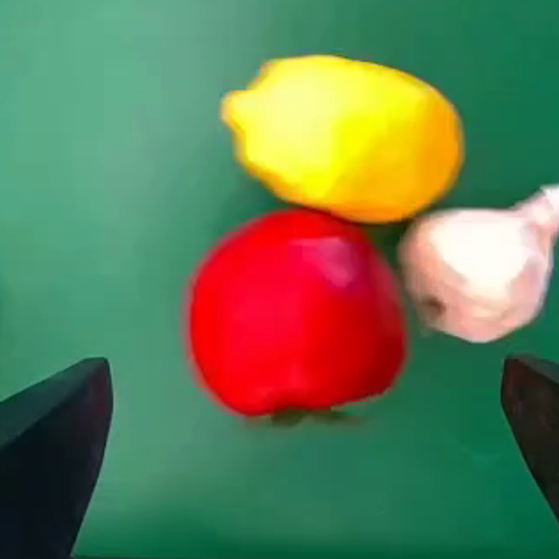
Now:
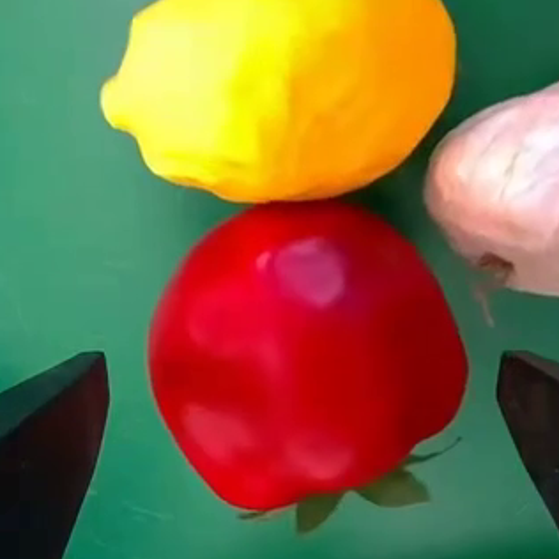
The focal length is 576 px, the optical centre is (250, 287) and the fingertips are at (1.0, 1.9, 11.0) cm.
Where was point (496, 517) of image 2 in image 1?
[382, 500]
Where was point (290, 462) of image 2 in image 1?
[288, 381]
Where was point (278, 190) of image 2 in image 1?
[330, 202]
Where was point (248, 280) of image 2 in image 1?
[292, 254]
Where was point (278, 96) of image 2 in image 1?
[365, 146]
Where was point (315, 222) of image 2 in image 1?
[347, 231]
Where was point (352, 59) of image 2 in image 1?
[410, 143]
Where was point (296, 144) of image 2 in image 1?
[360, 179]
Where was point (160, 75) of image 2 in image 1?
[285, 103]
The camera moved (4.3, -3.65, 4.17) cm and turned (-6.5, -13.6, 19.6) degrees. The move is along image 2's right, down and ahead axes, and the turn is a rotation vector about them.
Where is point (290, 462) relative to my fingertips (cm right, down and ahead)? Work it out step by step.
Same point in image 1: (288, 381)
Lens distortion: small
With the camera's turn undone = (288, 381) rotated by (6.5, 13.6, -19.6) degrees = (446, 276)
Shift in y = 276 - 462 = -186 px
Pixels from centre = 276 - 287 = -11 px
Depth = (focal length * move down - pixels from centre * move ahead) / shift = (576 * (-3.65) - (-11) * 4.17) / (-186) = (-2102.4 - (-45.87)) / (-186) = -2056.53 / (-186) = 11.1 cm
Right of the camera = (x - centre x) * depth / focal length = (290 - 250) * 11.1 / 576 = 0.8 cm
Down from the camera = (y - centre y) * depth / focal length = (462 - 287) * 11.1 / 576 = 3.4 cm
From the fingertips = (right, down, depth) - fingertips = (0.8, 3.4, 11.1) - (1.0, 1.9, 11.0) = (-0.2, 1.5, 0.1) cm
Between the fingers? maybe
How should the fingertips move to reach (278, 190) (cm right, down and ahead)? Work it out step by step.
Same point in image 1: (330, 202)
Lens distortion: small
With the camera's turn undone = (330, 202) rotated by (6.5, 13.6, -19.6) degrees = (430, 79)
Shift in x = 430 - 278 = 152 px
Pixels from centre = 430 - 250 = 180 px
Depth = (focal length * move right - pixels from centre * move ahead) / shift = (576 * 4.3 - 180 * 4.17) / 152 = (2476.8 - 750.6) / 152 = 1726.2 / 152 = 11.4 cm
Right of the camera = (x - centre x) * depth / focal length = (278 - 250) * 11.4 / 576 = 0.6 cm
Down from the camera = (y - centre y) * depth / focal length = (190 - 287) * 11.4 / 576 = -1.9 cm
From the fingertips = (right, down, depth) - fingertips = (0.6, -1.9, 11.4) - (1.0, 1.9, 11.0) = (-0.4, -3.8, 0.4) cm
Between the fingers? no
